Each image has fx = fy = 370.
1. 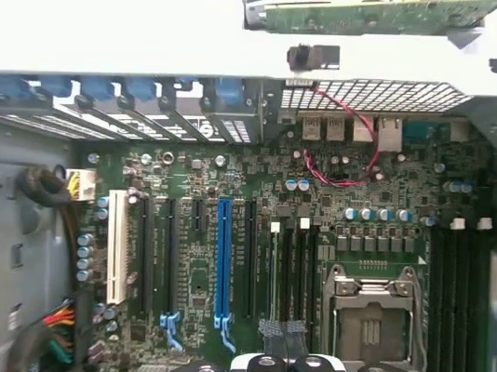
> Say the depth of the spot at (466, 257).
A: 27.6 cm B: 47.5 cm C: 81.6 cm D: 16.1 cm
A
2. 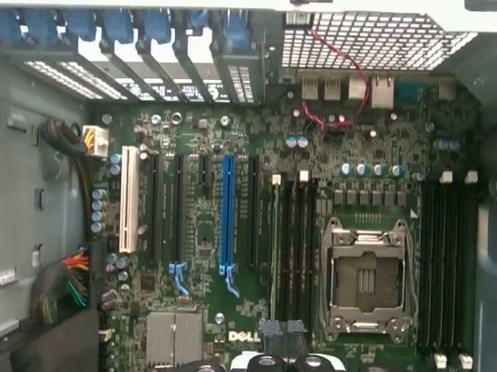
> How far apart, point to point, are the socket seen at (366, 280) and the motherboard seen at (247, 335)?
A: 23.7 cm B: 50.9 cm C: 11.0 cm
C
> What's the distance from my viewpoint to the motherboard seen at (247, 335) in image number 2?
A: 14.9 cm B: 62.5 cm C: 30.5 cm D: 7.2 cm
C
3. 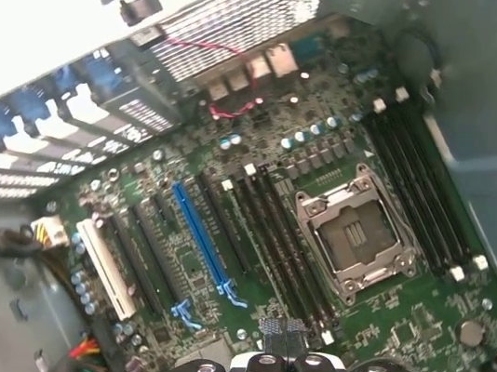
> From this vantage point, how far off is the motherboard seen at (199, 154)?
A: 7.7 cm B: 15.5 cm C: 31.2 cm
C
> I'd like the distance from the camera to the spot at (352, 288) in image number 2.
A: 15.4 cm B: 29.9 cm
B
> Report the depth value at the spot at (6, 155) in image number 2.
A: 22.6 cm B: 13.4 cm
A
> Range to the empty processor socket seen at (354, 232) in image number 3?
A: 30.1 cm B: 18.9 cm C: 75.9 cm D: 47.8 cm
A
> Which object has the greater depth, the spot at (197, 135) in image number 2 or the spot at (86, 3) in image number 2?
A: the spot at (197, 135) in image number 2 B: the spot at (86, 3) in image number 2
A
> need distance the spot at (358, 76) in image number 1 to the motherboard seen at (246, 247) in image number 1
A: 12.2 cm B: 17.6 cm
B
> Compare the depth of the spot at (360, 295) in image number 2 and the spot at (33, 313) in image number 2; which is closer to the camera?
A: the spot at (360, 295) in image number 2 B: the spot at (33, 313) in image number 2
B
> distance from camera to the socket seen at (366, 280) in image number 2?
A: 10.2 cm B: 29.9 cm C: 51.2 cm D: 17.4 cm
B
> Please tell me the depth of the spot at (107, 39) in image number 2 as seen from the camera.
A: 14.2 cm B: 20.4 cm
B
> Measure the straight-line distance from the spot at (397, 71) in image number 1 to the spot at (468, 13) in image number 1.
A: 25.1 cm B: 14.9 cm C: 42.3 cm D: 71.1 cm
B
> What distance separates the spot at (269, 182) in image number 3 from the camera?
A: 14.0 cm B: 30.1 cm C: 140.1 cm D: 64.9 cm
B
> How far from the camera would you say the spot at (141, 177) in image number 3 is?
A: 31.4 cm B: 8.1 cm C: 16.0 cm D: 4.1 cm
A
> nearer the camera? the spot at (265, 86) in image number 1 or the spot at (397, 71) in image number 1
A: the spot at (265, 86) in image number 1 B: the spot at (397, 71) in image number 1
B
